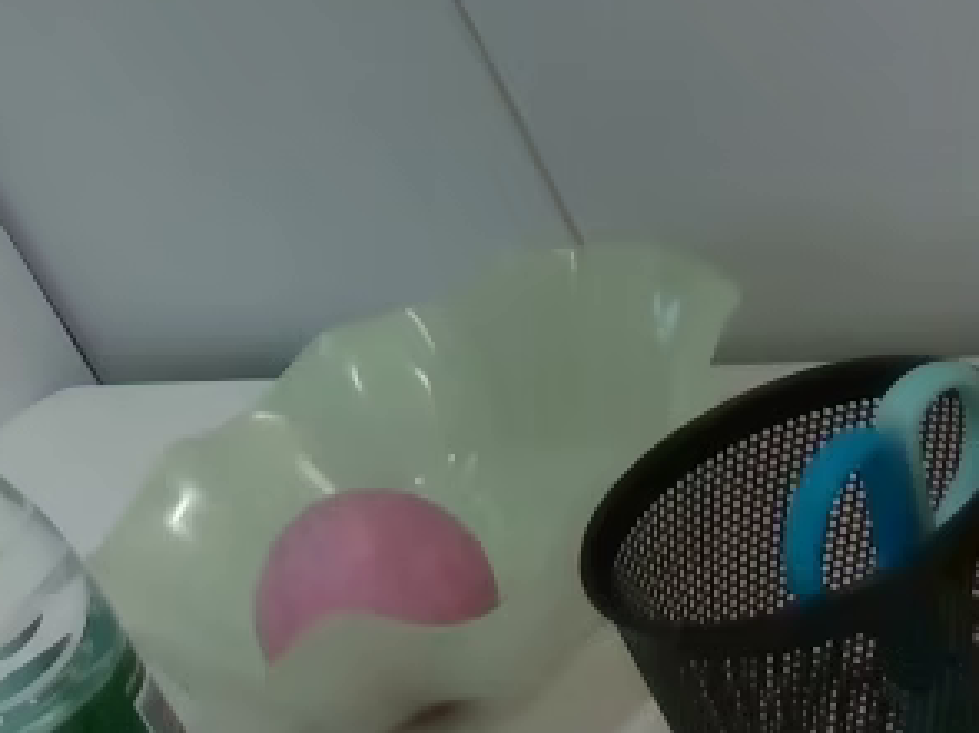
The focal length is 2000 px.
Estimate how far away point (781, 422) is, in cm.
39.7
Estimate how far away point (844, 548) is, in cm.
34.7
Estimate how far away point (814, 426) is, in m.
0.395
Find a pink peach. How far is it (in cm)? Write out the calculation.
Pixel: (370, 585)
Edges: (258, 590), (478, 542)
Span in the image = sqrt((478 - 258)^2 + (590 - 542)^2) = 225 px
Physical span ≈ 6.2 cm
Distance from the camera = focal length * physical span / span in the image = 2000 * 6.2 / 225 = 55.1 cm
